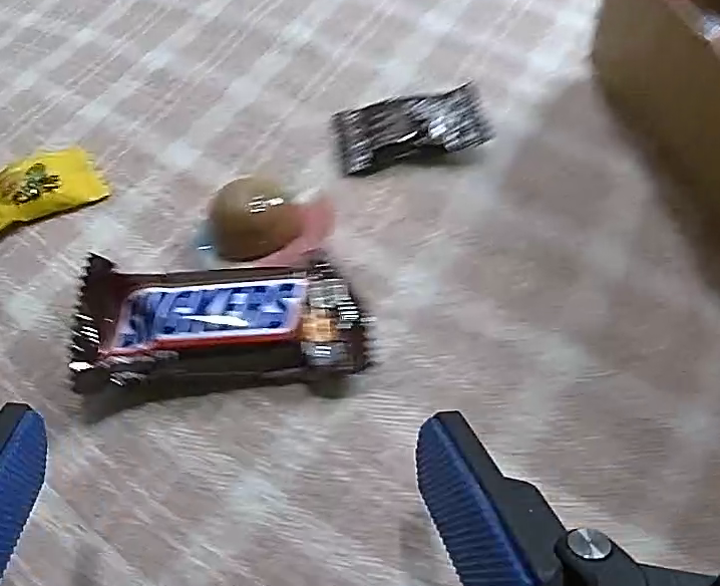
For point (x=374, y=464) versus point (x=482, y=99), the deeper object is point (x=482, y=99).
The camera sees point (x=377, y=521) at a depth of 14.9cm.
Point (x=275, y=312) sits 16.0cm from the camera.
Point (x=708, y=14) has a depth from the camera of 19.3cm.
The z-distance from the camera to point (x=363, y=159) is 20.4cm.
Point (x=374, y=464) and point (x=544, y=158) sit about 11.9cm from each other.
